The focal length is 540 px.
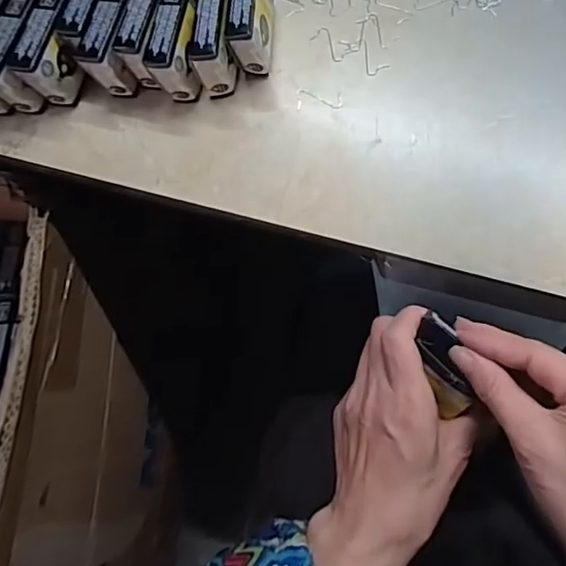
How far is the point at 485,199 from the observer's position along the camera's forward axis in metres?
0.358

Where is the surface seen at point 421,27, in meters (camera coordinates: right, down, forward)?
(0.111, -0.206, 0.390)

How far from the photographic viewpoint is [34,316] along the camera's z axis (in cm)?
46.4

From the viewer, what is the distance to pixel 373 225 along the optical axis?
0.374m

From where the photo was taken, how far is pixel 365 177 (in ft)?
1.253

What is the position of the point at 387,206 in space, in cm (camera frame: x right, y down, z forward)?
(7.6, -5.6, 37.4)

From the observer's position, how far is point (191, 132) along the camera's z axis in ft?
1.353

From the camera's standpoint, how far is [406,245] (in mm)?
367

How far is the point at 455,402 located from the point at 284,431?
0.962 ft

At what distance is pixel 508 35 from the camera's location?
374 millimetres

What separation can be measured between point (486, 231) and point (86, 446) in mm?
398

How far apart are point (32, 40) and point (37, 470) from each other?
1.015 feet

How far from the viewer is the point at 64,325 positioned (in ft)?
1.674

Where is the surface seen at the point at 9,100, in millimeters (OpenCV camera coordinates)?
(-193, -137, 412)

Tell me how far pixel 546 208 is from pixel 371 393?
17.0cm

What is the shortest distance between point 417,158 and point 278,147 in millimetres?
104

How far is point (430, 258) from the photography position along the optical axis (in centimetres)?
36.1
